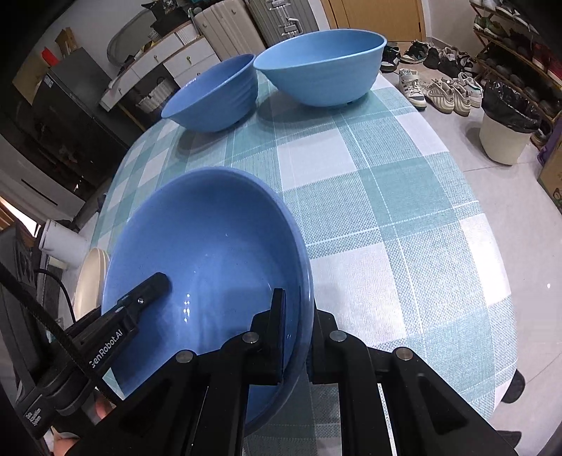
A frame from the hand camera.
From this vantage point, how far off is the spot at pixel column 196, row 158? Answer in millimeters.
292 mm.
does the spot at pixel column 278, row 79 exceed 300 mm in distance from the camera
No.
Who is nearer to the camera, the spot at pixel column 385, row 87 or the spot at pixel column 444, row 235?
The spot at pixel column 444, row 235.
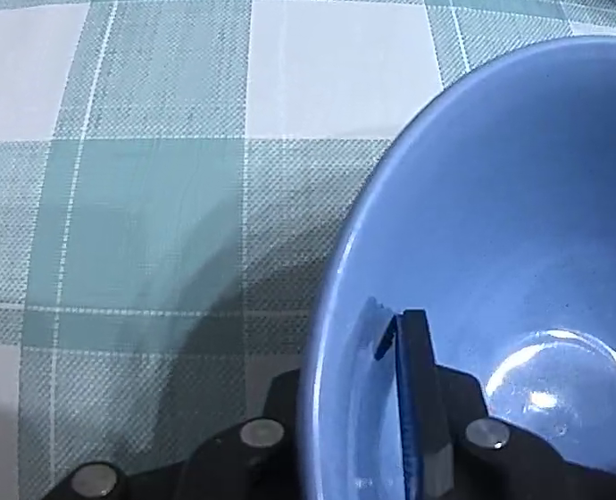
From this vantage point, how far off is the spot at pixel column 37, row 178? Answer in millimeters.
177 mm.
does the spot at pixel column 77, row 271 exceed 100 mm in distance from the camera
Yes.
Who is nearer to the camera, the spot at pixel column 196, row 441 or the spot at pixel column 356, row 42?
The spot at pixel column 196, row 441.
